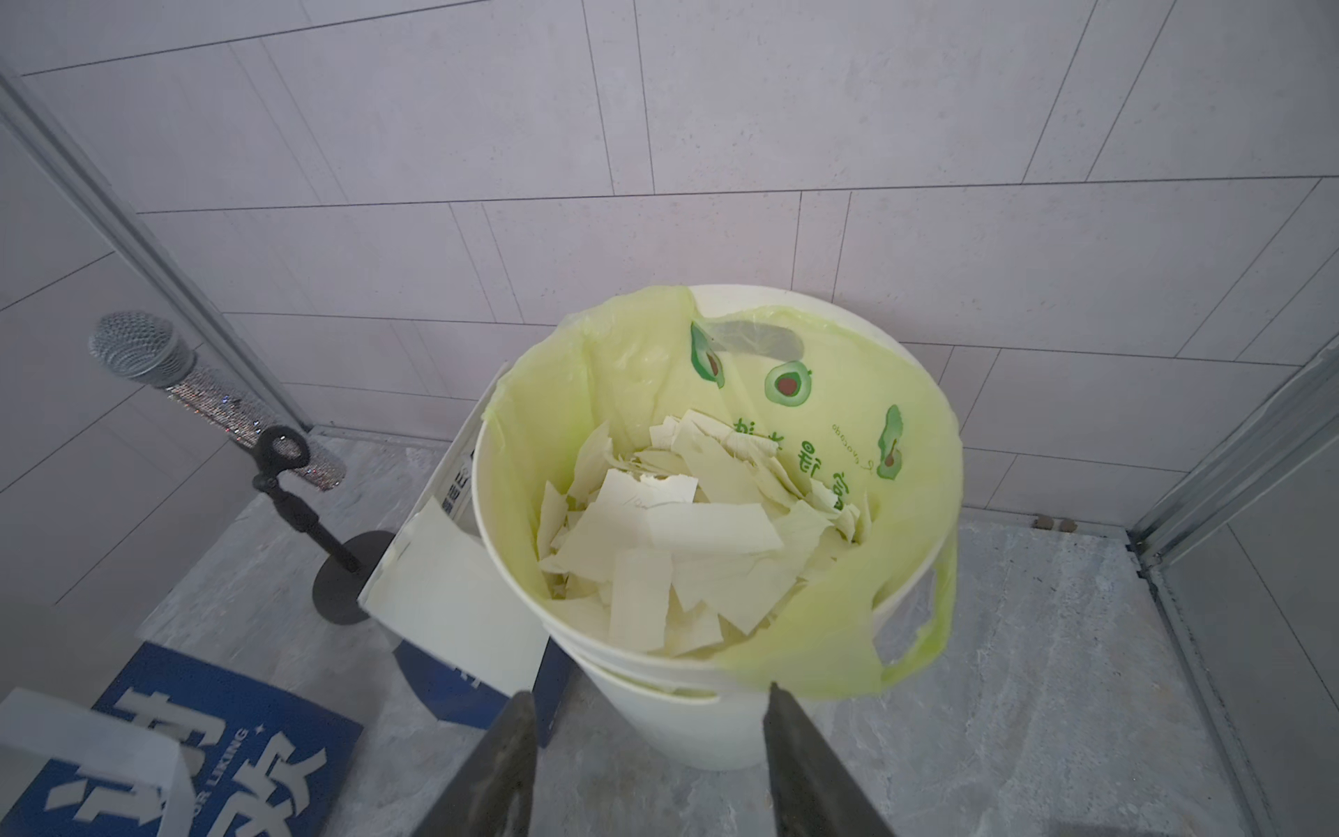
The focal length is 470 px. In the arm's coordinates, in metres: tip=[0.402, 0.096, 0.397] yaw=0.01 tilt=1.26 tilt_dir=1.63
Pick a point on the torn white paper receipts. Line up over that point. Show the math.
Torn white paper receipts: at (674, 552)
Going straight down, the gripper lands: below the picture
Error right in the picture ≈ -0.009 m
Error up in the picture ≈ 0.145 m
Picture right, in the arm's axes = (cos(yaw), sin(yaw)) = (cos(0.01), sin(0.01)) = (1.000, 0.010)
Picture up, in the arm's axes = (-sin(yaw), cos(yaw)) = (-0.010, 1.000)
Move = error right × picture right + error up × picture up = -0.009 × (1.000, 0.010) + 0.145 × (-0.010, 1.000) = (-0.010, 0.145) m
New position = tip + move = (0.402, 0.096) + (-0.010, 0.145) = (0.392, 0.241) m
Distance to move = √((-0.010)² + 0.145²) = 0.145 m
Lined up before moving (within 0.02 m)? 0.145 ≥ 0.02, so no
